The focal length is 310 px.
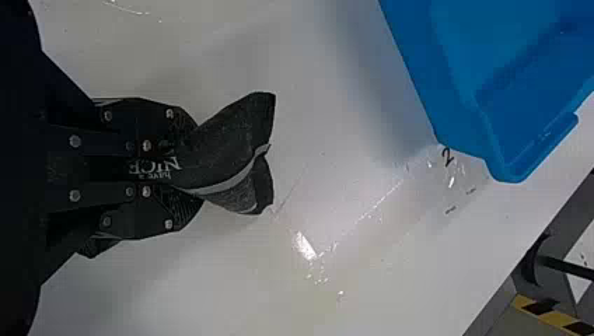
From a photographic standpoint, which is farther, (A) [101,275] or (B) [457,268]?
(B) [457,268]

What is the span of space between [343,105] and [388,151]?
64 millimetres

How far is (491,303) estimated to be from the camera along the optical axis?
63.99 inches

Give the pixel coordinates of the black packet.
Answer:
(241, 126)

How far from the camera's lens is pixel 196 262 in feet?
0.704

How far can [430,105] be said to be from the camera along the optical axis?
282 millimetres

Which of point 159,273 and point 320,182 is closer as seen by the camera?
point 159,273

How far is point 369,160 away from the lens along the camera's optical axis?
274 millimetres

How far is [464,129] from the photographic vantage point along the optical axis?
0.843 ft

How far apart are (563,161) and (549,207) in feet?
0.225

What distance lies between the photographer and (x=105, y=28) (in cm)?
18.1

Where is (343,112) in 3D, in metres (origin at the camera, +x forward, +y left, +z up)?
(0.258, -0.036, 0.046)

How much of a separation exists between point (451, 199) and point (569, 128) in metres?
0.119

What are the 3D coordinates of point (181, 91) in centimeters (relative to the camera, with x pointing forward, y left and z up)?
(20.2, 8.0, 5.0)

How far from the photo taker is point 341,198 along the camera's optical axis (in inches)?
10.37

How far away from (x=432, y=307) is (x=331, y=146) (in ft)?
0.710

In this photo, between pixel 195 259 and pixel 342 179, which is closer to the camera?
pixel 195 259

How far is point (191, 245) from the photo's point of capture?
212 mm
